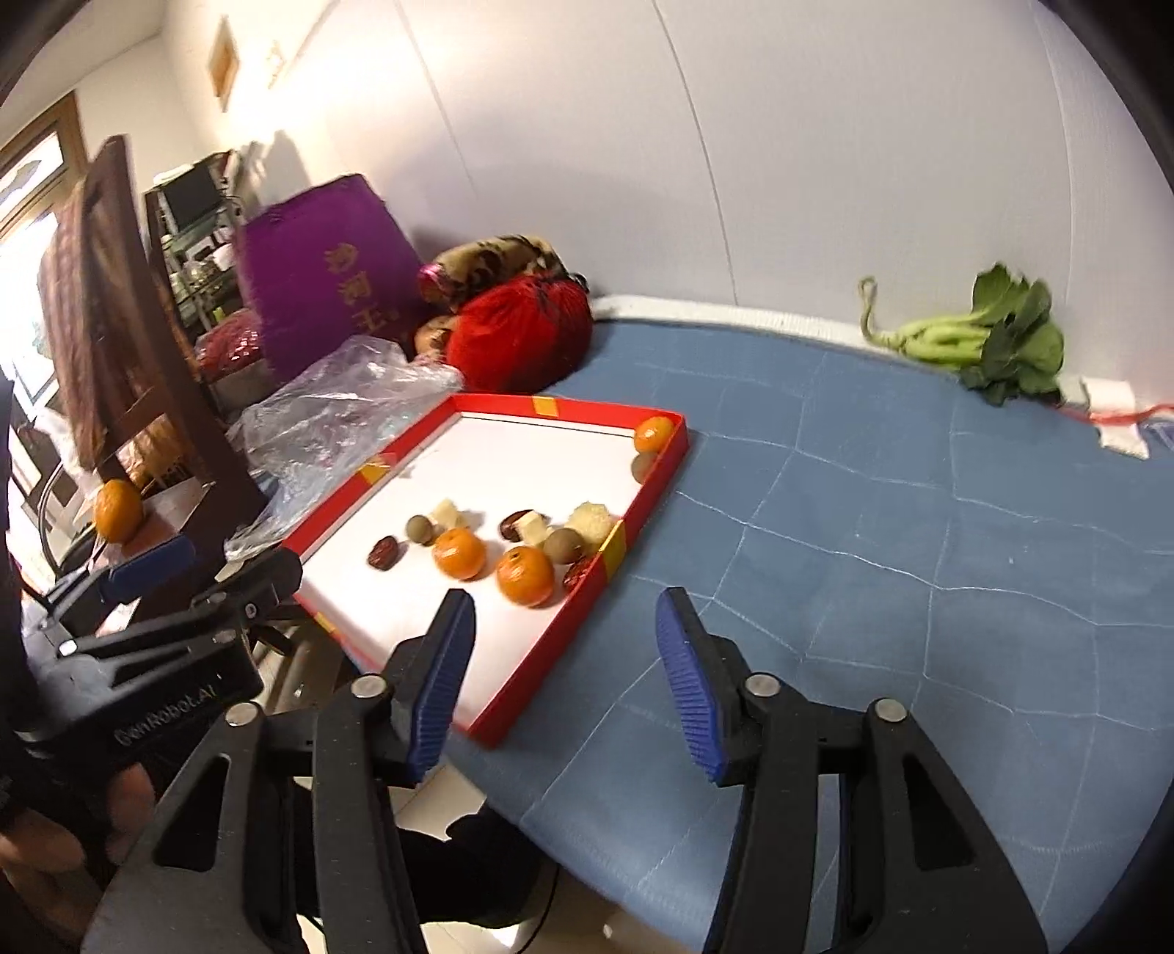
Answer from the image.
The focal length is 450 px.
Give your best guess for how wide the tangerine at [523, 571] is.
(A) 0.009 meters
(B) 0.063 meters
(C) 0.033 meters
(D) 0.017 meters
C
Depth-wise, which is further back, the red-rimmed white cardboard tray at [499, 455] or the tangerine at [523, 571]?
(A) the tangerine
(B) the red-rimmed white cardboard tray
B
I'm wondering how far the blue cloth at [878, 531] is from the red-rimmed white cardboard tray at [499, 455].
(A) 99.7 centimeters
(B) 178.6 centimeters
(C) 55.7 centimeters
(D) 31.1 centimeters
D
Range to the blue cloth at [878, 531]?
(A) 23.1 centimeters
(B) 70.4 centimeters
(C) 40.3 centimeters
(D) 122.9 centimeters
A
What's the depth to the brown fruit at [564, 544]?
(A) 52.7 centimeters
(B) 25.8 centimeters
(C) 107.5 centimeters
B
